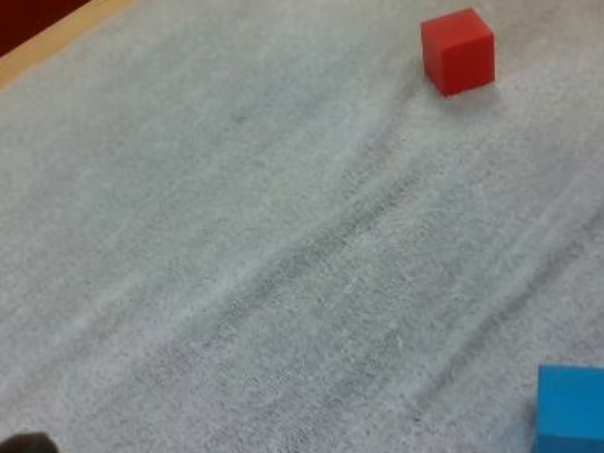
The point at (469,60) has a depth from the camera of 25.1in.
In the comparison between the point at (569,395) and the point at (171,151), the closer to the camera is the point at (569,395).
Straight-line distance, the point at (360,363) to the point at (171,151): 9.3in.
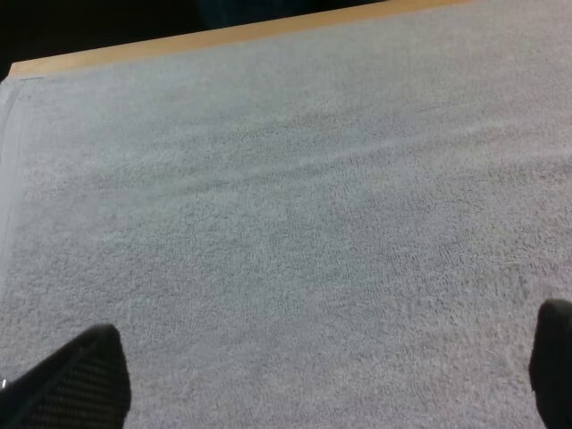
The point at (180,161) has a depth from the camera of 19.7in.
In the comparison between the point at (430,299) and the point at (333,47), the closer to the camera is the point at (430,299).
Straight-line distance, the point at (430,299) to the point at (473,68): 11.9in.
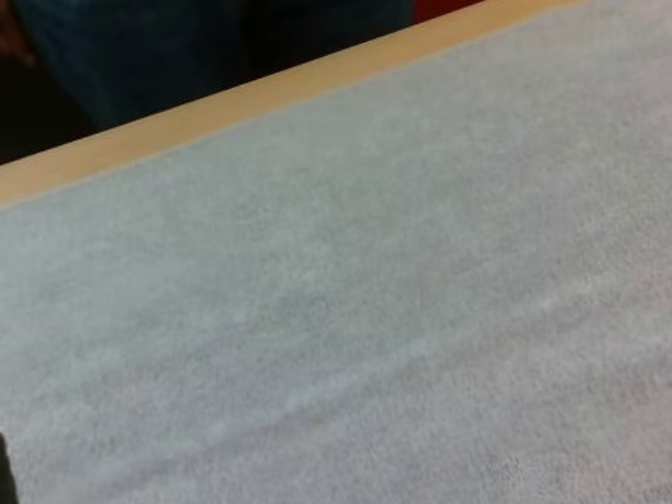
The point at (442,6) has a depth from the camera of 42.2in.
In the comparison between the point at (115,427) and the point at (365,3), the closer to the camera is the point at (115,427).
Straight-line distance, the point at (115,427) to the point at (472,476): 7.6in.
